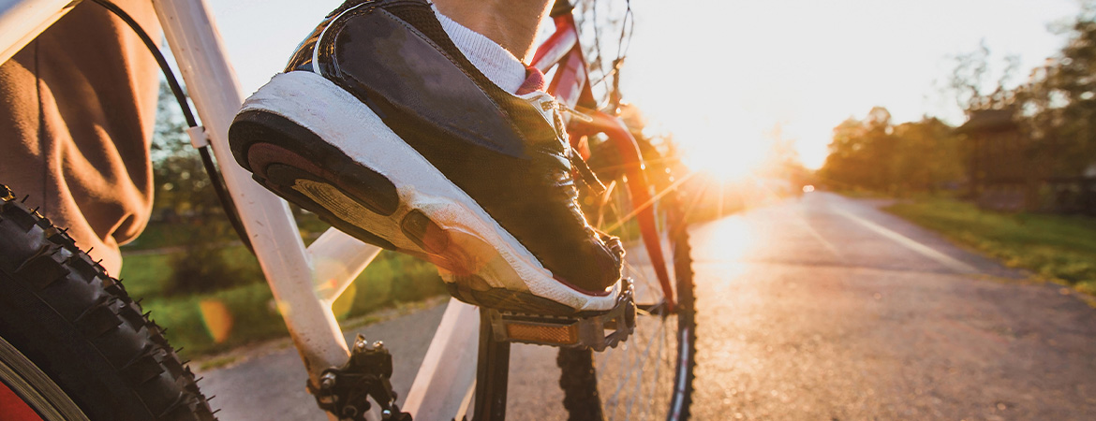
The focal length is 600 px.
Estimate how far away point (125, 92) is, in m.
0.481
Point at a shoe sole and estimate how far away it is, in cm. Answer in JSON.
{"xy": [391, 194], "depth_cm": 34.0}
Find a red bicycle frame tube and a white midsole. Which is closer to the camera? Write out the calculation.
Red bicycle frame tube: at (600, 123), depth: about 59.2 cm
White midsole: at (417, 187), depth: about 34.8 cm
Depths: 34.8 < 59.2
Answer: white midsole
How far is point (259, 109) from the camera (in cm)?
32.5
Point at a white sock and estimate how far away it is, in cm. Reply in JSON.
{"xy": [485, 55], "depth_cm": 39.7}
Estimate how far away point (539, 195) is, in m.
0.394
